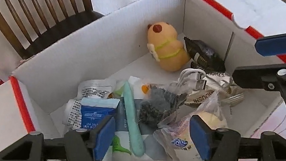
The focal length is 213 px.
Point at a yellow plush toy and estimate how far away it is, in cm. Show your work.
Pixel: (167, 47)
Edge pixels: (151, 54), (178, 40)
Span in pixels = √((178 − 151)² + (54 − 40)²) = 30 px
Real span ≈ 4.4 cm
Depth = focal length × real span / span in pixels = 213 × 4.4 / 30 = 31.2 cm
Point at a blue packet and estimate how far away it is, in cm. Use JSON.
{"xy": [95, 114], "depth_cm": 23.1}
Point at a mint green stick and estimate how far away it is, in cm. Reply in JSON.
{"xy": [132, 115], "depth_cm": 24.5}
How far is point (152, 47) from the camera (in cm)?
30.0
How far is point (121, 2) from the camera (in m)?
1.15
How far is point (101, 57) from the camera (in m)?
0.29
